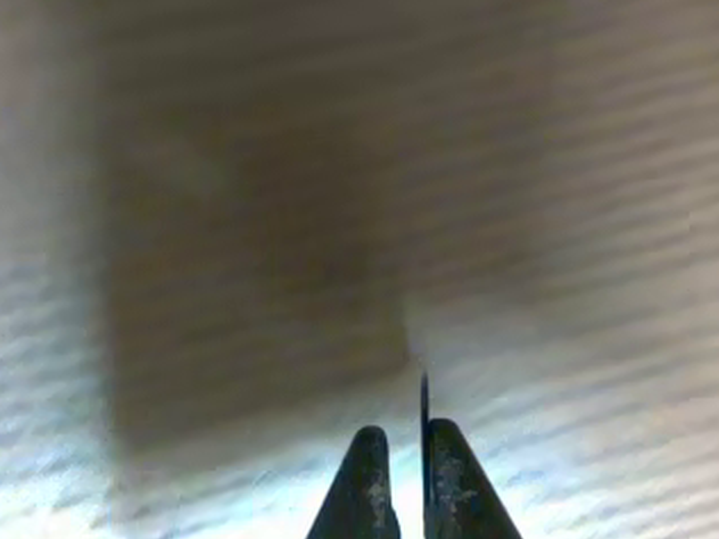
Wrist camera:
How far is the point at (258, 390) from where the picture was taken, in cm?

11.2 cm.

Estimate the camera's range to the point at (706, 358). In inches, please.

4.6 in.

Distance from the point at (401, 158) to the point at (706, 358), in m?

0.059 m.

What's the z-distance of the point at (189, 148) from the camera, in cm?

10.6 cm.

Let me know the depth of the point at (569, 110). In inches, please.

4.3 in.

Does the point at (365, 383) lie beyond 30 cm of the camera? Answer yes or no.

No.

